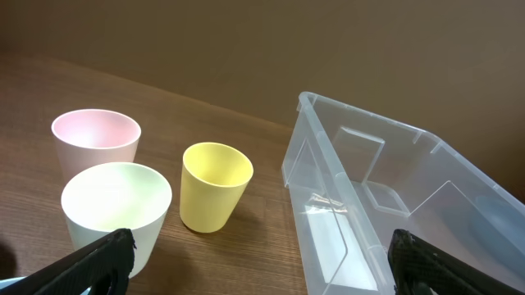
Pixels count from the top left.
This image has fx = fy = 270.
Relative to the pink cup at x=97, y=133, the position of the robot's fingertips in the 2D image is lower.
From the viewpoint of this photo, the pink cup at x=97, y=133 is 30.0 centimetres away.
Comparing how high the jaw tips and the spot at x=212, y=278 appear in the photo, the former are higher.
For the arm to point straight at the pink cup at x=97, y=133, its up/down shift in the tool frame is 4.5 centimetres down.
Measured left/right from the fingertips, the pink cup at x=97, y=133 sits 18.8 centimetres to the left.
